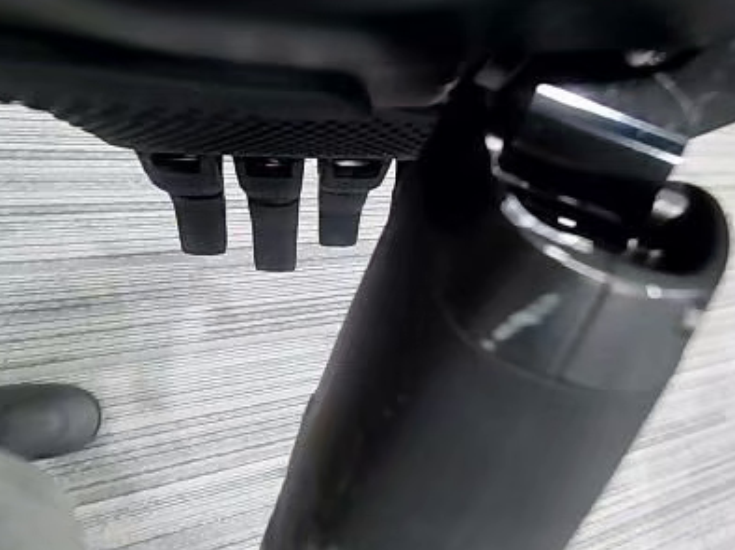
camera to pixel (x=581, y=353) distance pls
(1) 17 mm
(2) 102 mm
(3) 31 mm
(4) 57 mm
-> 4
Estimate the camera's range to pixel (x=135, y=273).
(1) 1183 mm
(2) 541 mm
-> 2
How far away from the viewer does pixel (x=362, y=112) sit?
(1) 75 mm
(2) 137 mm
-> 1
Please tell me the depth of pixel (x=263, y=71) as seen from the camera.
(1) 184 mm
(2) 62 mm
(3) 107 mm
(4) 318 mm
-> 2
